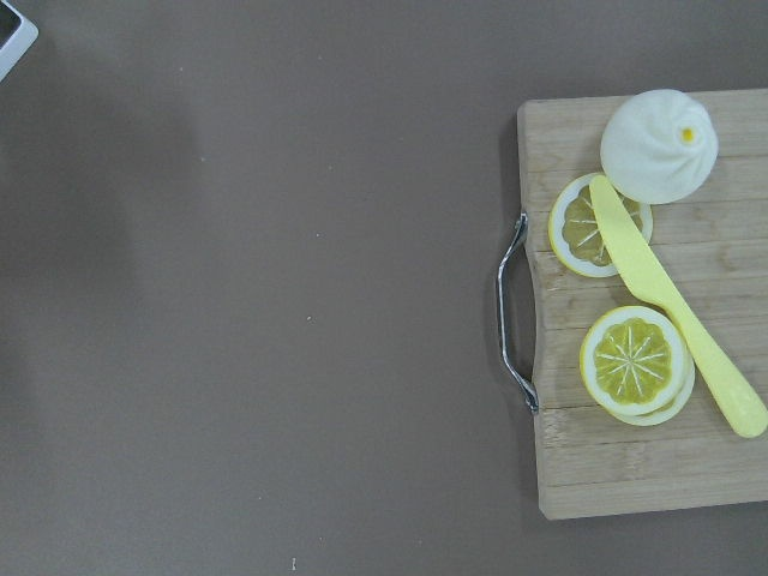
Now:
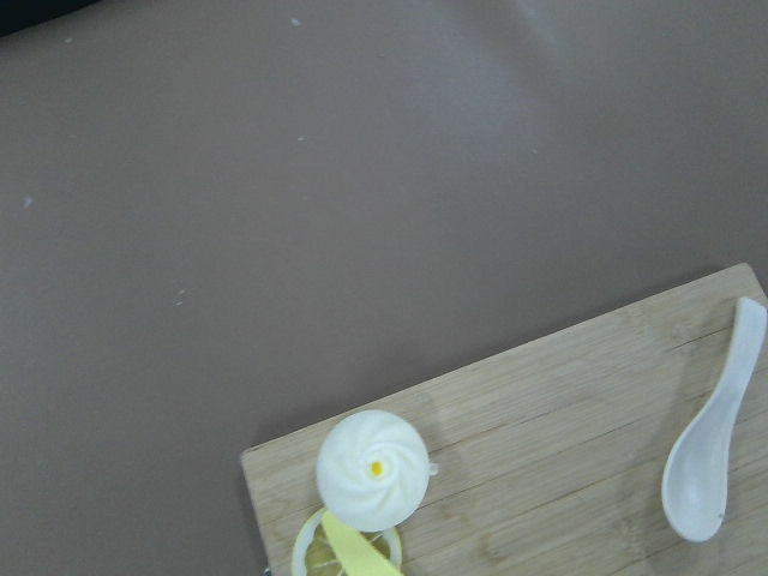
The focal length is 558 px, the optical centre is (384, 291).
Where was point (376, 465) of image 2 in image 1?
[687, 131]
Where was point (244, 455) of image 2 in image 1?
[527, 104]
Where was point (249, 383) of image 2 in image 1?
[535, 44]
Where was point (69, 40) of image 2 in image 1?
out of view
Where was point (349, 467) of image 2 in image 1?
[659, 127]
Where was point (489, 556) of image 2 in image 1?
[723, 263]
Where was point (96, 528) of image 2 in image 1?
[365, 136]
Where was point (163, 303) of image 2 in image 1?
out of view
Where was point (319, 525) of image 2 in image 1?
[586, 186]
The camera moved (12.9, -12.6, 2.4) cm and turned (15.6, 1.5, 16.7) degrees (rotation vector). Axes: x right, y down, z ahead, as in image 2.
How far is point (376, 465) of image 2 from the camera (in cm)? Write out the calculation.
Same point in image 1: (687, 131)
Lens distortion: small
Corrected for the turn = (687, 131) rotated by (-15.6, -1.5, -16.7) degrees = (619, 214)
Shift in y = 214 − 465 = -251 px
Pixels from centre = 214 − 291 = -77 px
Depth = (focal length × move down − pixels from centre × move ahead) ÷ shift = (558 × (-12.6) − (-77) × 2.4) ÷ (-251) = (-7030.8 − (-184.8)) ÷ (-251) = -6846 ÷ (-251) = 27.3 cm
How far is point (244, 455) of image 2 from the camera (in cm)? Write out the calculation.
Same point in image 1: (527, 104)
Lens distortion: small
Corrected for the turn = (527, 104) rotated by (-15.6, -1.5, -16.7) degrees = (469, 233)
Shift in x = 469 − 244 = 225 px
Pixels from centre = 469 − 384 = 85 px
Depth = (focal length × move right − pixels from centre × move ahead) ÷ shift = (558 × 12.9 − 85 × 2.4) ÷ 225 = (7198.2 − 204) ÷ 225 = 6994.2 ÷ 225 = 31.1 cm
